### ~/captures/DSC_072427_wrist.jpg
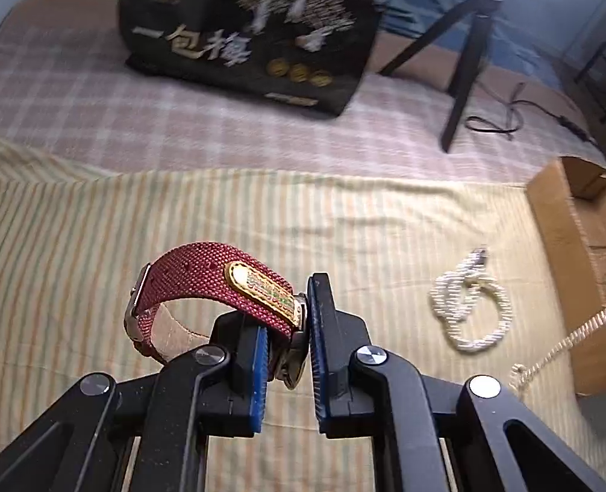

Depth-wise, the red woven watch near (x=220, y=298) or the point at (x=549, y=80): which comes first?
The red woven watch near (x=220, y=298)
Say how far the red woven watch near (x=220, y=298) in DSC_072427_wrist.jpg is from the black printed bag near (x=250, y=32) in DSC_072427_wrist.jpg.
27.2cm
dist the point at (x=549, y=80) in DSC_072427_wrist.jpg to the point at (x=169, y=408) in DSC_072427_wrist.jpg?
87.1cm
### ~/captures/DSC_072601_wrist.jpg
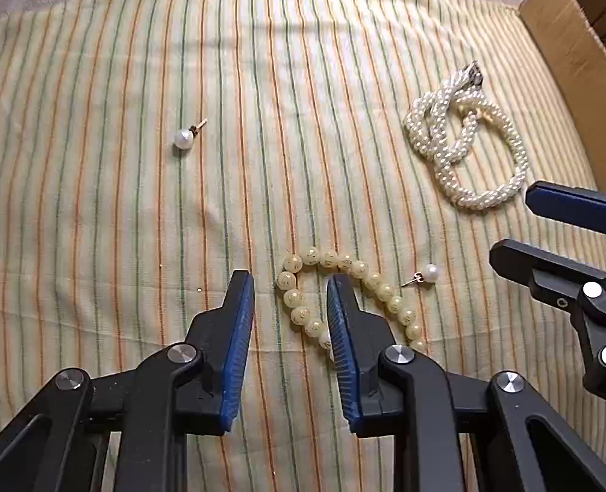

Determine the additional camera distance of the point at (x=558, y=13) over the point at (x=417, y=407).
13.1cm
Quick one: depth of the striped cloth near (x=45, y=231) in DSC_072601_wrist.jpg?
13.0cm
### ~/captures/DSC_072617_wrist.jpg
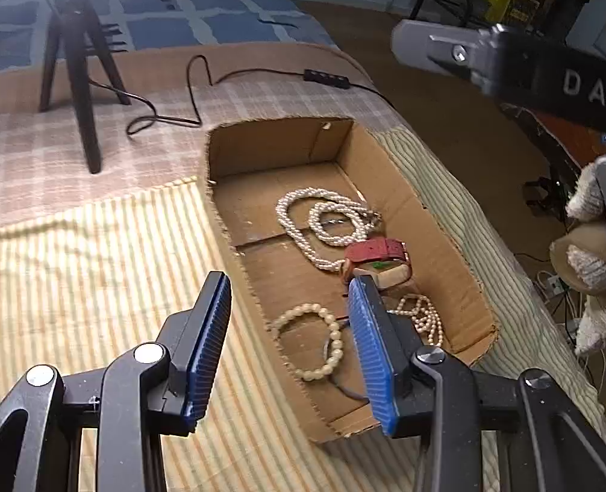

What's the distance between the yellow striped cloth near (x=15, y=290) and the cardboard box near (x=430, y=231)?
35.5cm
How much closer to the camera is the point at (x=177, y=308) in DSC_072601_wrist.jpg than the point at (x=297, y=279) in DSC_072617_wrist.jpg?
17.3cm
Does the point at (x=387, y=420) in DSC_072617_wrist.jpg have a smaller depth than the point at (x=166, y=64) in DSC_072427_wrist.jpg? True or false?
True
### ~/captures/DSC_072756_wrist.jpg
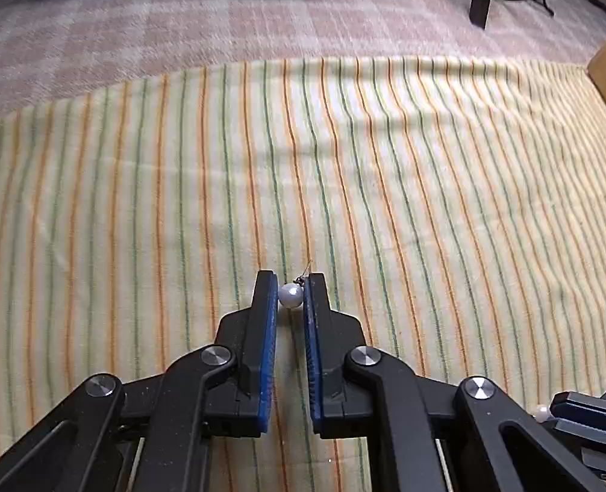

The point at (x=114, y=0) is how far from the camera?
17.2cm
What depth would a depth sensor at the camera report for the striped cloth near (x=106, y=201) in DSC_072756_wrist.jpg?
13.1cm
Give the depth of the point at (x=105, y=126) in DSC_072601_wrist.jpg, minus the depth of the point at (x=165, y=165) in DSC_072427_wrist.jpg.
-13.2cm
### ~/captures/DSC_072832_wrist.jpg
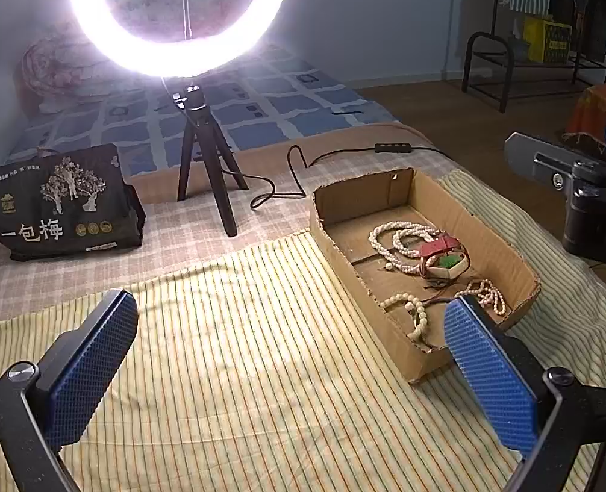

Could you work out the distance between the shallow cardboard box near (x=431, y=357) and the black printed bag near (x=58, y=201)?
47.2cm
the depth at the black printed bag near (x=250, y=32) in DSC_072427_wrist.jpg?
27.8cm
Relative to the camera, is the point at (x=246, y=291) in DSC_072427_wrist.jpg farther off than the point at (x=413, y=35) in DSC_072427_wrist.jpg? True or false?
False
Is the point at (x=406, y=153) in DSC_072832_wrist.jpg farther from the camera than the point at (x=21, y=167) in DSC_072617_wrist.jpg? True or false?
True
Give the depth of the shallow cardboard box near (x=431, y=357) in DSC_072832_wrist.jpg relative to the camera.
29.3cm
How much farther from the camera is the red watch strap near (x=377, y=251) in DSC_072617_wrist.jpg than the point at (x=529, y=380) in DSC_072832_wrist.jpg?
21.4cm
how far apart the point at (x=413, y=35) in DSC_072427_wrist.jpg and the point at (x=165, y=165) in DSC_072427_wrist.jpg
46.5cm
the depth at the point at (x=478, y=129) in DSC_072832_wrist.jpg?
153.5cm
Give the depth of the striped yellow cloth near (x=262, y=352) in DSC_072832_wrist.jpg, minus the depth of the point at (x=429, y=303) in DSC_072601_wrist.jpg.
20.0cm
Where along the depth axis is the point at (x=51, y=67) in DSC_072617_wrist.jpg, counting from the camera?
28.8cm
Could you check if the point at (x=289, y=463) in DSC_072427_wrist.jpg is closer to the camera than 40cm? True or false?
True
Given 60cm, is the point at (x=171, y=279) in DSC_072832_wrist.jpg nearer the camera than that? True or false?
True
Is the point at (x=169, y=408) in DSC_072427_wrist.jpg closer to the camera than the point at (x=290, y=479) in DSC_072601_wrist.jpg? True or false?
True
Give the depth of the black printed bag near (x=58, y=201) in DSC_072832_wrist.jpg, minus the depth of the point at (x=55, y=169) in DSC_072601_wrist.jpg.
27.8cm
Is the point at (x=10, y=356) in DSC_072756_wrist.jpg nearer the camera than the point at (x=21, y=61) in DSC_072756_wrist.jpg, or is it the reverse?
The point at (x=10, y=356) in DSC_072756_wrist.jpg
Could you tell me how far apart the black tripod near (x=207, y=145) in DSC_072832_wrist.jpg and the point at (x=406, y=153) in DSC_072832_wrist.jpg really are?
37.7cm
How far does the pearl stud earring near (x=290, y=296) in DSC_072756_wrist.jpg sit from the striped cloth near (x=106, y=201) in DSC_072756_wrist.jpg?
8.0cm
